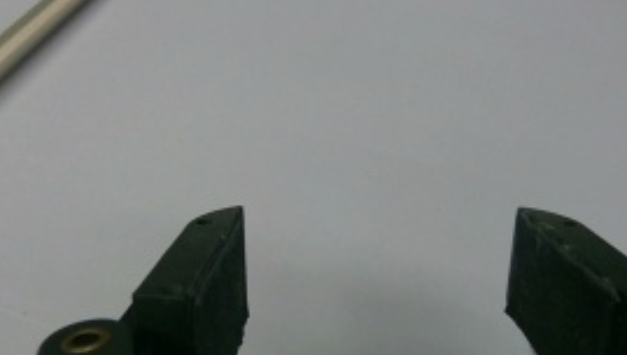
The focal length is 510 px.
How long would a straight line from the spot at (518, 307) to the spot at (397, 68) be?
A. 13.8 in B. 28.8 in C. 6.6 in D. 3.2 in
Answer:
C
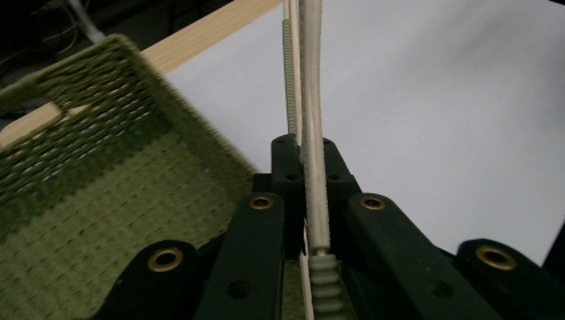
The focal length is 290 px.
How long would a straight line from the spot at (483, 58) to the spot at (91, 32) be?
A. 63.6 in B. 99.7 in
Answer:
A
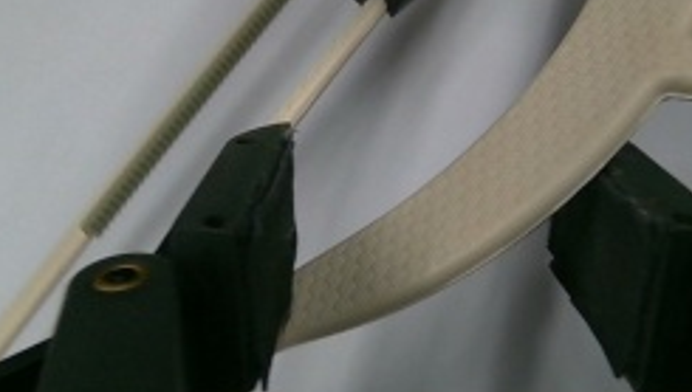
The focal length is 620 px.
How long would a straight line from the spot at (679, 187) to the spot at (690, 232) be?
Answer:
0.5 in
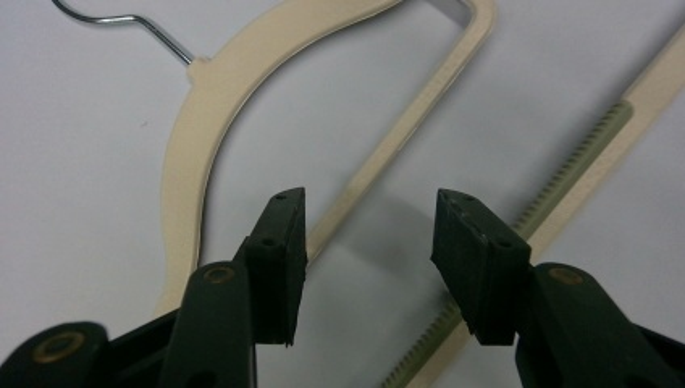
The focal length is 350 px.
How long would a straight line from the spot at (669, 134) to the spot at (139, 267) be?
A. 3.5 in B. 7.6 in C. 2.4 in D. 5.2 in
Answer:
B
